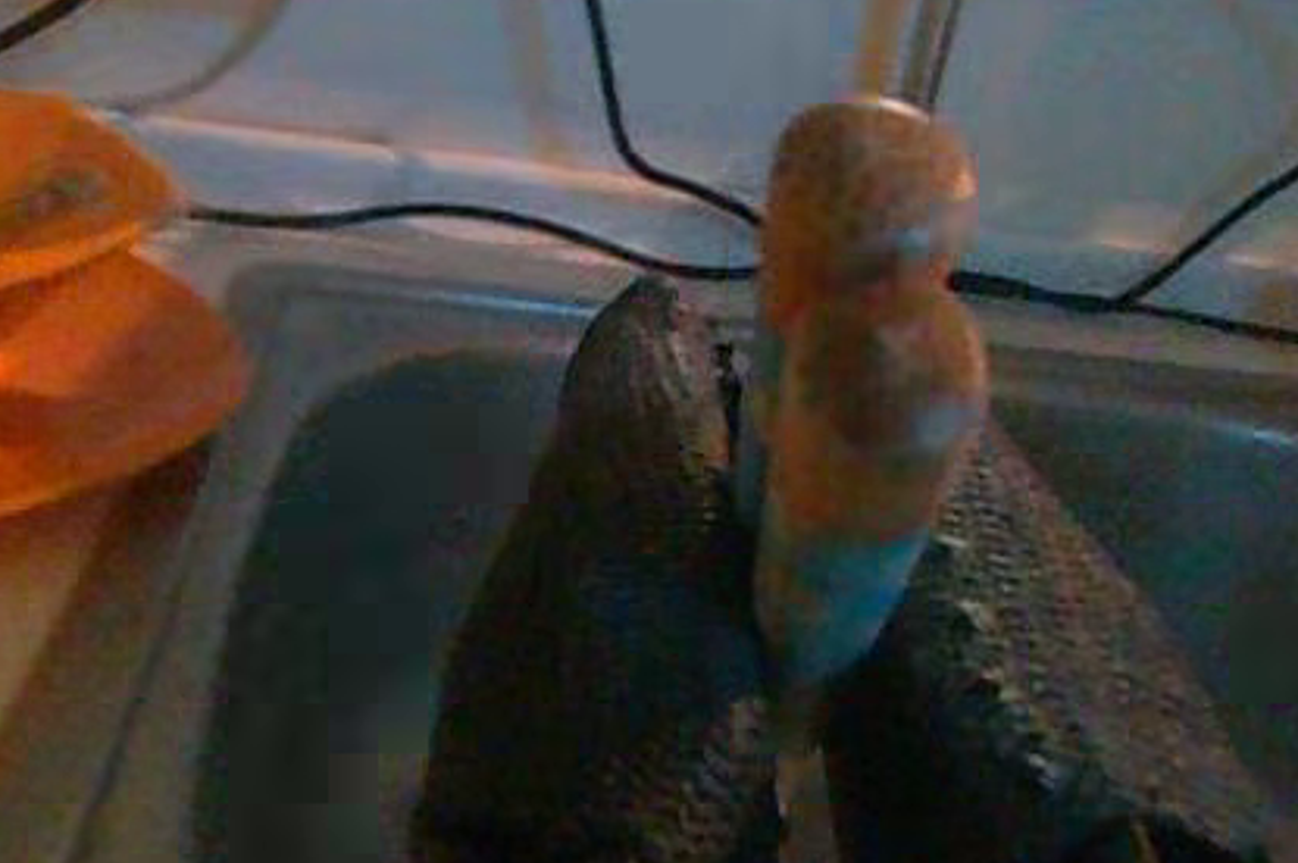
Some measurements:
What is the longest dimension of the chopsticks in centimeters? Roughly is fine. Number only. 3
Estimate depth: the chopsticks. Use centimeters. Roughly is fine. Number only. 6
